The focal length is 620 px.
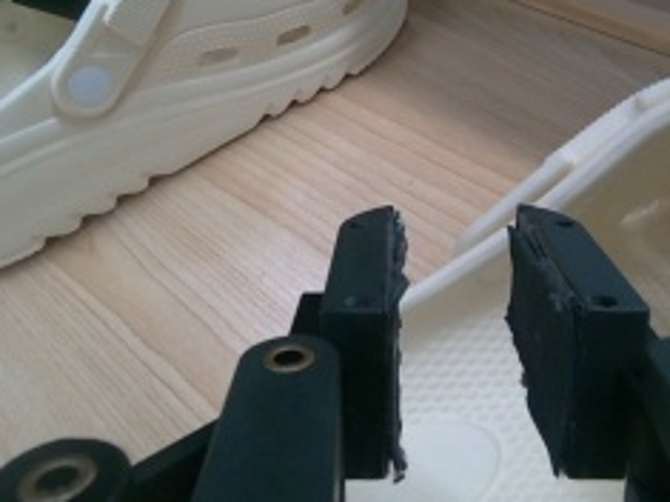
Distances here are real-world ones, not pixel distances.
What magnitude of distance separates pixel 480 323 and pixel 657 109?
7.3 centimetres

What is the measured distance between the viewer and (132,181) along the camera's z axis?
26.5cm

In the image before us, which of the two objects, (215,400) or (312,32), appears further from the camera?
(312,32)

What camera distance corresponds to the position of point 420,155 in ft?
0.871

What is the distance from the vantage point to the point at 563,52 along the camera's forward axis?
11.57 inches

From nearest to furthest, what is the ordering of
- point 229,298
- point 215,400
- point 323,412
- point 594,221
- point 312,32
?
1. point 323,412
2. point 594,221
3. point 215,400
4. point 229,298
5. point 312,32

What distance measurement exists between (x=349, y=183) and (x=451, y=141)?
50 millimetres

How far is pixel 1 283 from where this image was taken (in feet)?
0.848

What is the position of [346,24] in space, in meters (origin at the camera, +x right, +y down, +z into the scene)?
(0.006, -0.106, 0.286)

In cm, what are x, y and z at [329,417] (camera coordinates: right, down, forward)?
(0.0, 1.6, 6.3)

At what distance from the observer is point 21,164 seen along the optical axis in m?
0.234

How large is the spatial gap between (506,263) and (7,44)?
0.767 ft

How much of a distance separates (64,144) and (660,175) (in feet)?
0.667

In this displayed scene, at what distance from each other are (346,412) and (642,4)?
1.031ft

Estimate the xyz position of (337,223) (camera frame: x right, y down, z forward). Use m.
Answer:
(0.002, -0.011, 0.250)

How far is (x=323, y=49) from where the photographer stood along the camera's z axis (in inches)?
11.16

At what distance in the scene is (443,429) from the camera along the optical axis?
18.1 centimetres

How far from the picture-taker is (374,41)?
11.76 inches

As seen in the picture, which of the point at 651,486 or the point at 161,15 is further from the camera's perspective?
the point at 161,15

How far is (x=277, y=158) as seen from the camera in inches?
10.98

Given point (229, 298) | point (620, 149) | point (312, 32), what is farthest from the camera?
point (312, 32)

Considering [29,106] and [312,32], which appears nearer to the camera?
[29,106]

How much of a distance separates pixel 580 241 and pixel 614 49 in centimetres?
24.6
